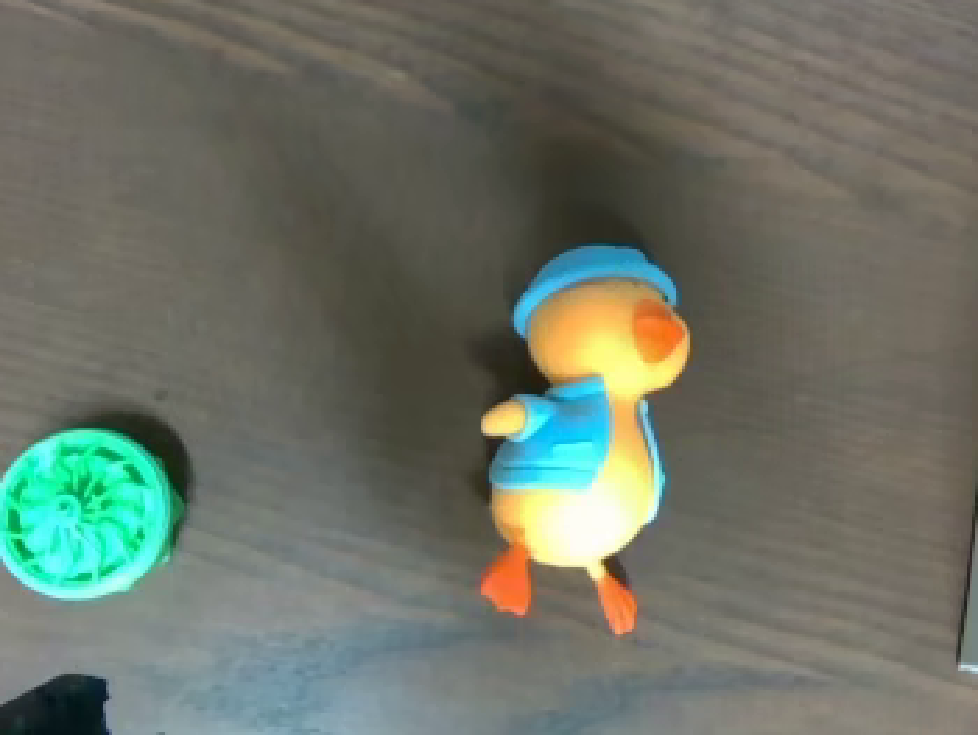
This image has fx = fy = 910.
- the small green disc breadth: 5.3cm.
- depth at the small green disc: 27.6cm.
